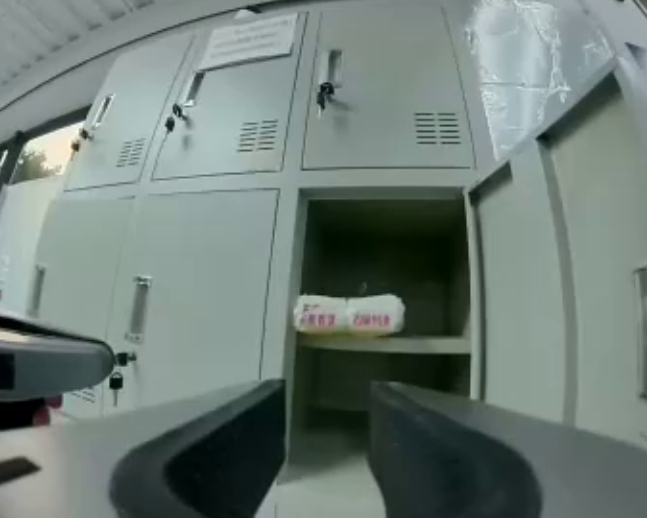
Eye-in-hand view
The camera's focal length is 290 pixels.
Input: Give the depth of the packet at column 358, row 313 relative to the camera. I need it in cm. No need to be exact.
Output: The packet at column 358, row 313 sits about 36 cm away.
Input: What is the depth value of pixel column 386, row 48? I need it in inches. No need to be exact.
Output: Approximately 18 in.
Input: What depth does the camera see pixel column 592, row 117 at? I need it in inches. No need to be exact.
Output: Somewhere near 7 in.
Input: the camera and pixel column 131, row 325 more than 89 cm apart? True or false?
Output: false
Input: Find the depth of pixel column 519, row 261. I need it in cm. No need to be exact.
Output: 27 cm from the camera.
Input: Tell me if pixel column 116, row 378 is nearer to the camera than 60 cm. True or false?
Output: true
